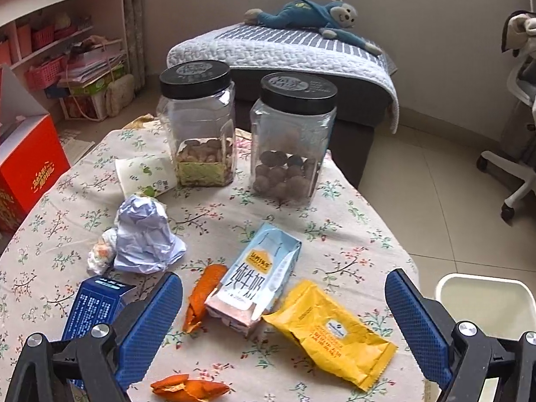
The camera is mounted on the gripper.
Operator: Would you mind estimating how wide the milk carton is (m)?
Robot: About 0.060 m.
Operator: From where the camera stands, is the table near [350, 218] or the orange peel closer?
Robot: The orange peel.
